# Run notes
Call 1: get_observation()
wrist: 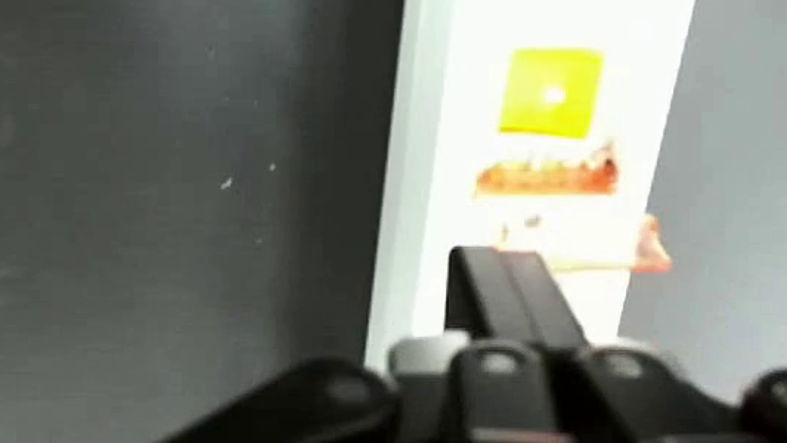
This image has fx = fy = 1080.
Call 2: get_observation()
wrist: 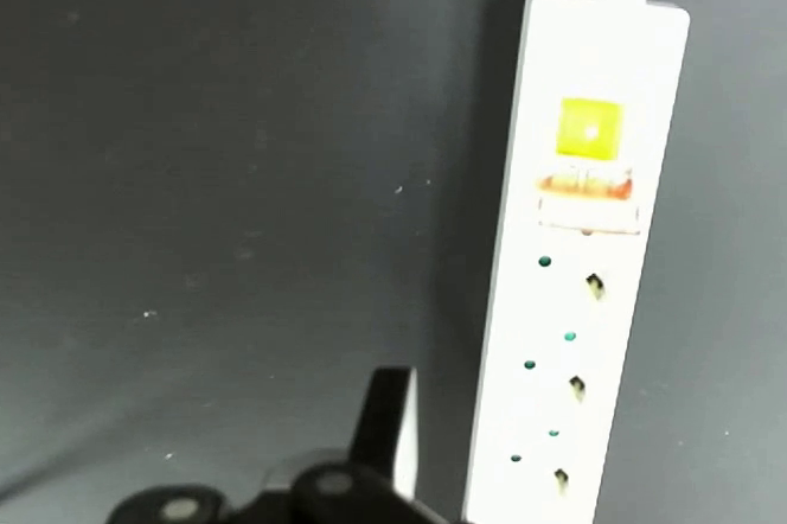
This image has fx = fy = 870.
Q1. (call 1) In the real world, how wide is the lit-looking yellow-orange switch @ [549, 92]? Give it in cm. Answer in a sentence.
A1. Width-wise, the lit-looking yellow-orange switch @ [549, 92] comes in at 2.0 centimetres.

